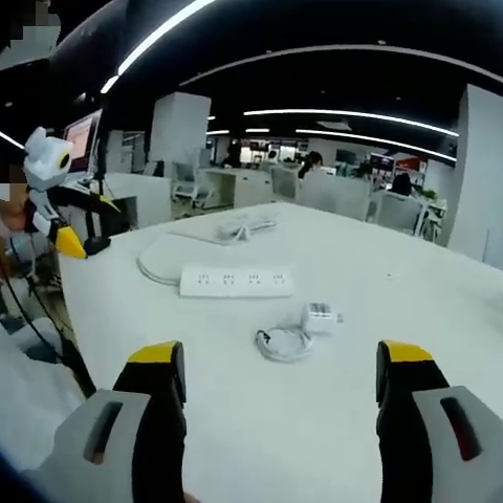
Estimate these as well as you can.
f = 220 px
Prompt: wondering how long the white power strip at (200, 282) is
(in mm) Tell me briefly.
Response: Probably 203 millimeters.

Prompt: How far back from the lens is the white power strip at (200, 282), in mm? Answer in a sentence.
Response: Its depth is about 369 millimeters.

